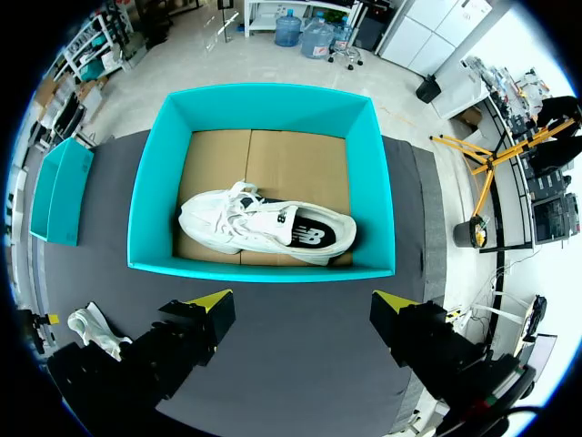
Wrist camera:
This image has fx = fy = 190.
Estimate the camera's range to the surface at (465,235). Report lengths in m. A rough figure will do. ~1.19 m
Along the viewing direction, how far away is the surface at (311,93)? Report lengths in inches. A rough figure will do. ~11 in
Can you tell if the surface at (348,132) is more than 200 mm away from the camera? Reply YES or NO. YES
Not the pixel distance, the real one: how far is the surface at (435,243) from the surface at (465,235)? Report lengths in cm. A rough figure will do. ~128 cm
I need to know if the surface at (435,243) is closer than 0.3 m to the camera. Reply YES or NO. NO
